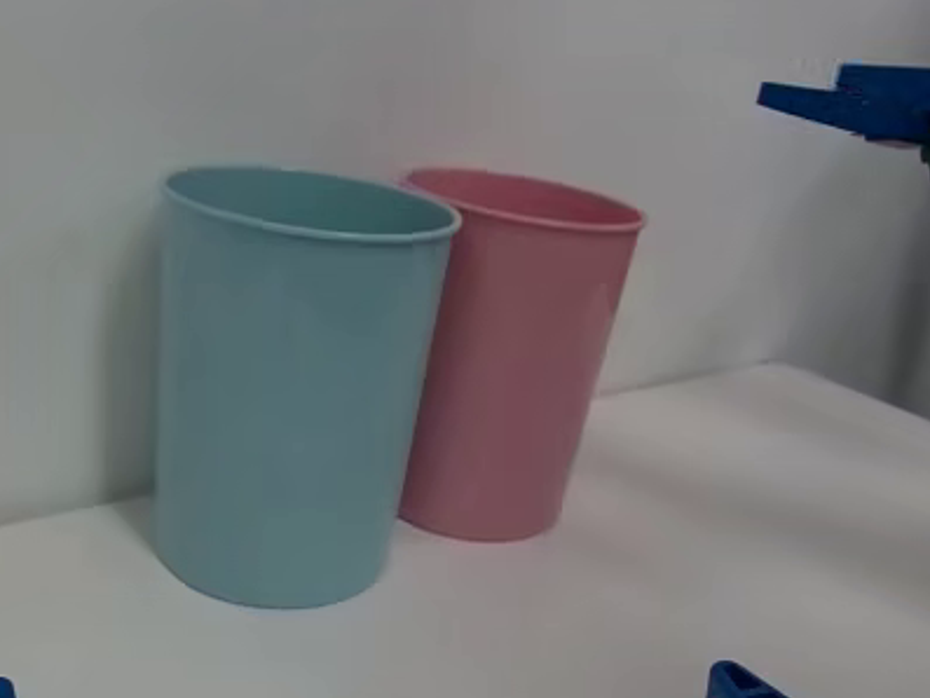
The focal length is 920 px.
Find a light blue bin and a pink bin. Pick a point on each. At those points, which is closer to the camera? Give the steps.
Light blue bin: pixel (293, 389), depth ≈ 45.1 cm
Pink bin: pixel (514, 364), depth ≈ 54.6 cm
Depths: 45.1 < 54.6
Closer to the camera: light blue bin
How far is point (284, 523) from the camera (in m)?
0.483
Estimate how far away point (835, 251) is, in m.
1.032
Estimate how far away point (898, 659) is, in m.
0.524
